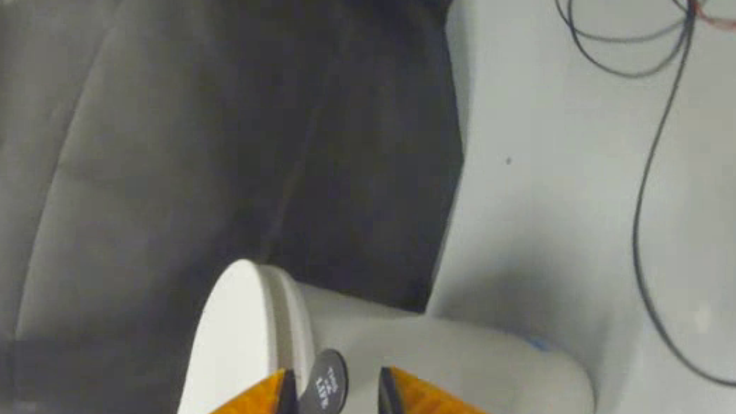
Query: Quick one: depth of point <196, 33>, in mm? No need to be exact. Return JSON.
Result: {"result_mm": 533}
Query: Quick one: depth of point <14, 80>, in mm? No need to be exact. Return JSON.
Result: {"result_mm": 448}
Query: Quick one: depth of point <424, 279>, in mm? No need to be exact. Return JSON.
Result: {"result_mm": 749}
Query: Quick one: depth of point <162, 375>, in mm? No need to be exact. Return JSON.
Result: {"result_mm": 606}
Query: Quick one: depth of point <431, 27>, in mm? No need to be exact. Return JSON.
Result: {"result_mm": 726}
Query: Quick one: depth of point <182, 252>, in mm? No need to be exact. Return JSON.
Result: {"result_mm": 586}
